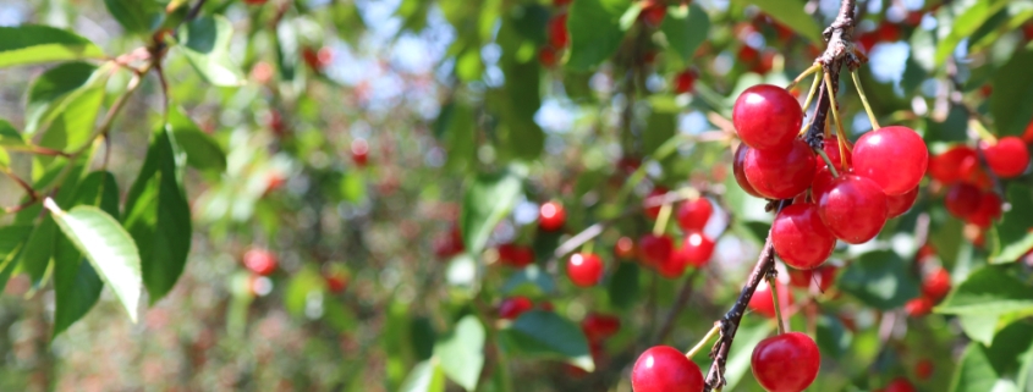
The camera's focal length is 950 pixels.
Now find how far point x=885, y=152 is from the ripe red fruit at x=891, y=158.

0.002 meters

How far is the ripe red fruit at x=891, y=158 from me, looking through this camera?

0.253 meters

Quick one: depth of point x=122, y=250?

0.324 meters

How far does the camera sit from point x=765, y=122?

0.250 meters

Who's farther from the camera here, point x=40, y=243 or point x=885, y=152?

Point x=40, y=243

How much distance lies between point x=765, y=122 and point x=122, y=250, point to point?

0.216 meters

